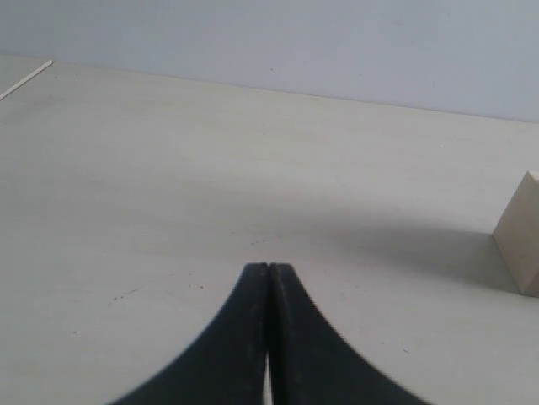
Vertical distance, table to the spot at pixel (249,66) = 32mm.
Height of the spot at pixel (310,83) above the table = 17mm.
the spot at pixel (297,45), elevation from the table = 74mm.
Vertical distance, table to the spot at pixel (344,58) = 64mm.
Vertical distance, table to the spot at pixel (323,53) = 66mm.
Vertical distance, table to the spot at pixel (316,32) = 96mm.
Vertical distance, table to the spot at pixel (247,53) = 51mm.
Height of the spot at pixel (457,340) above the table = 0mm.
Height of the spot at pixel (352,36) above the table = 97mm.
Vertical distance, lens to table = 266mm.
